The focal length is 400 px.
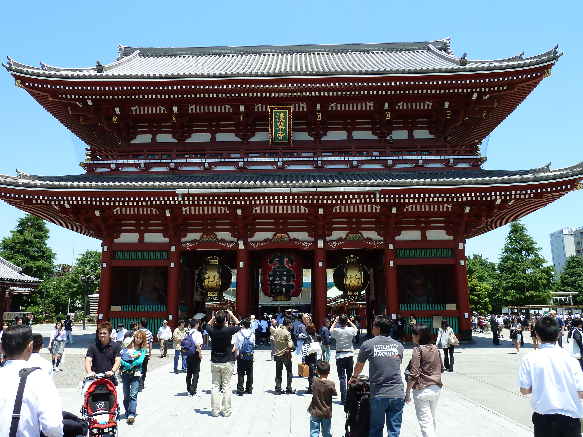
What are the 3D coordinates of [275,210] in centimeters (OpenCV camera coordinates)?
(-74, -34, 1819)

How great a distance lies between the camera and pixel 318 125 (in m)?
19.8

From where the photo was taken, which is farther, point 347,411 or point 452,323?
point 452,323

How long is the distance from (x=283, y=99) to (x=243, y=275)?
8.45m

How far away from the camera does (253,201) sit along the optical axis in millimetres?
16992

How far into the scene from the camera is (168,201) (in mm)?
16903

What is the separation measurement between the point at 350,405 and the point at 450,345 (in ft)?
26.3

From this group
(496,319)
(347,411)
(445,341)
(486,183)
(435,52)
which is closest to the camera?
(347,411)

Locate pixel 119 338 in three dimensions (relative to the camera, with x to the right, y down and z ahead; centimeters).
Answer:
(-441, 308, 1020)

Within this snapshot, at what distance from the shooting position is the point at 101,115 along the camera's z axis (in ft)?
63.3

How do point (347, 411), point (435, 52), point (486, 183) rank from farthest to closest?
point (435, 52) → point (486, 183) → point (347, 411)

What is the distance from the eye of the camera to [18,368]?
367 centimetres

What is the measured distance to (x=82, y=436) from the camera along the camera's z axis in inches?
251

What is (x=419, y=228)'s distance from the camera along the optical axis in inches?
738

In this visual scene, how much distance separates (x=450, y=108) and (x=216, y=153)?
37.8ft

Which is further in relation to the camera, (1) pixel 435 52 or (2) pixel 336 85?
(1) pixel 435 52

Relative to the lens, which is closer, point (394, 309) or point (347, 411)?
point (347, 411)

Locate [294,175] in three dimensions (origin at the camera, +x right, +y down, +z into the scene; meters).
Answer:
(0.15, -2.00, 18.48)

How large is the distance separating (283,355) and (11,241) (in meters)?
47.9

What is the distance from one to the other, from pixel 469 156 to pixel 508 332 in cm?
2132

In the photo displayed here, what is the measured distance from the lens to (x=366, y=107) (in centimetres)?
1951

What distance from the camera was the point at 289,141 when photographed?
63.6ft

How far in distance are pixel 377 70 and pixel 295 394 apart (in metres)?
14.5
